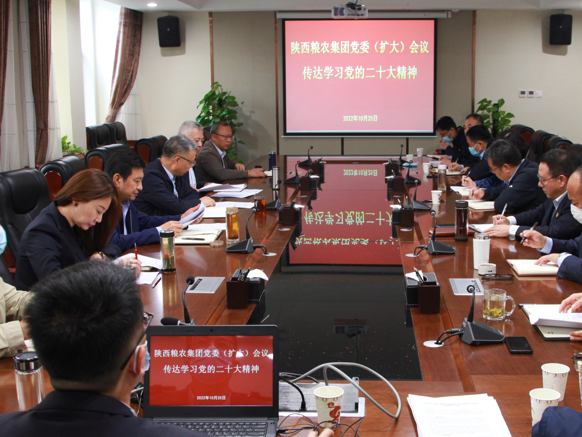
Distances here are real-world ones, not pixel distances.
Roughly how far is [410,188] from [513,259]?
277 centimetres

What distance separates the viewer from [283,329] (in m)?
3.72

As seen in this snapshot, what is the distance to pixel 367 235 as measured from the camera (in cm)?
455

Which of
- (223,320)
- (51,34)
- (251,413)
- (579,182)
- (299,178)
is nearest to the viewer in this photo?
(251,413)

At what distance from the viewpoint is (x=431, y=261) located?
3.38 metres

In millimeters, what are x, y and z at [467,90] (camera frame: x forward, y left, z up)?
(10478, -2553, 1841)

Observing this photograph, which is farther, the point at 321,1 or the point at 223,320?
the point at 321,1

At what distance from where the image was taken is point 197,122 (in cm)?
1050

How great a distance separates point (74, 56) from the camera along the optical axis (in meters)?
8.45

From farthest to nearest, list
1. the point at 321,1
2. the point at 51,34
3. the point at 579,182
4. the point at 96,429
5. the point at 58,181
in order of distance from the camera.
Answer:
the point at 321,1
the point at 51,34
the point at 58,181
the point at 579,182
the point at 96,429

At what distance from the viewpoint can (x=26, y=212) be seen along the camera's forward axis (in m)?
4.31

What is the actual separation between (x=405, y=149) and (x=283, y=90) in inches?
77.1

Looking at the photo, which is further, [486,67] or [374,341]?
[486,67]

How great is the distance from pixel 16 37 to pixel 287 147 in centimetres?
453

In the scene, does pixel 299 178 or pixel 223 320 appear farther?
pixel 299 178

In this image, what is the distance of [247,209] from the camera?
16.5ft

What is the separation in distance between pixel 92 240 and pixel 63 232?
186mm

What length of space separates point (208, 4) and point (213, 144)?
13.1 ft

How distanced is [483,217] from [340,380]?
9.09ft

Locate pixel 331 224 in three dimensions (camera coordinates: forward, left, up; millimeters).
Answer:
(4858, -277, -44)

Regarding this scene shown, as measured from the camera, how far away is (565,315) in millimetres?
2367

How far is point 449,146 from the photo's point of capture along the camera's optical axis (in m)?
8.84

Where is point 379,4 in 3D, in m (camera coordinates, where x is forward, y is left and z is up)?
(10.04, -1.22, 2.91)
